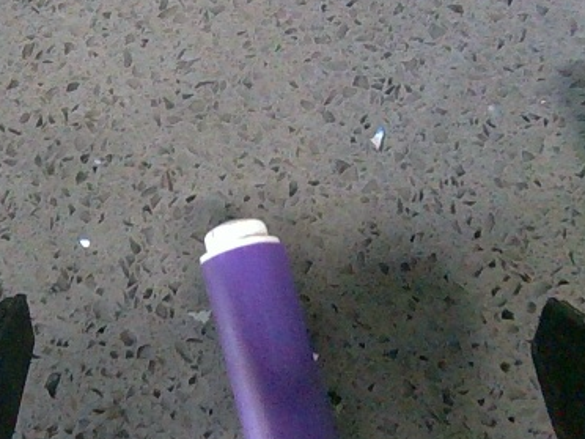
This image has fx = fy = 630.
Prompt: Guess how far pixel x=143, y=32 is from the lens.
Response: The camera is 0.14 m from pixel x=143, y=32.

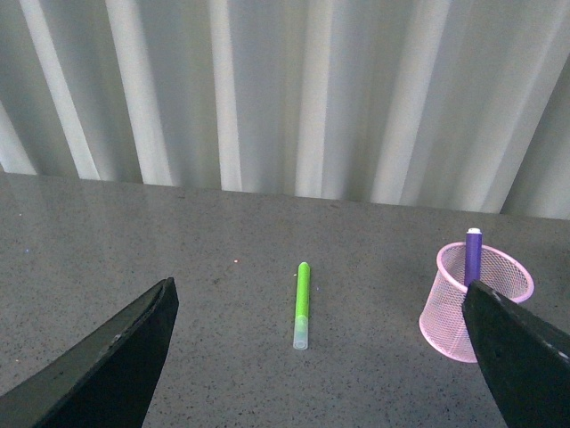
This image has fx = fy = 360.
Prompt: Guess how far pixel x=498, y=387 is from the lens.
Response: The camera is 0.09 m from pixel x=498, y=387.

